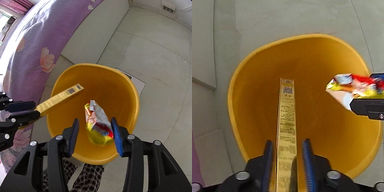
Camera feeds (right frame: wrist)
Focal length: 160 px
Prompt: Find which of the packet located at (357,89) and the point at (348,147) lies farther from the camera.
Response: point at (348,147)

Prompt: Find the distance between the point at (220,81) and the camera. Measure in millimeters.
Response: 557

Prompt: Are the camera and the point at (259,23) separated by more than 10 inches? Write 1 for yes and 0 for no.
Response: 1

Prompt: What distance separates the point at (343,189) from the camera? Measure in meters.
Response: 0.061

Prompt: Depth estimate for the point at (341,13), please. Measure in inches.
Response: 25.6

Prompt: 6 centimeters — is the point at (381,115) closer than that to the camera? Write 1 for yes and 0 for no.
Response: 0

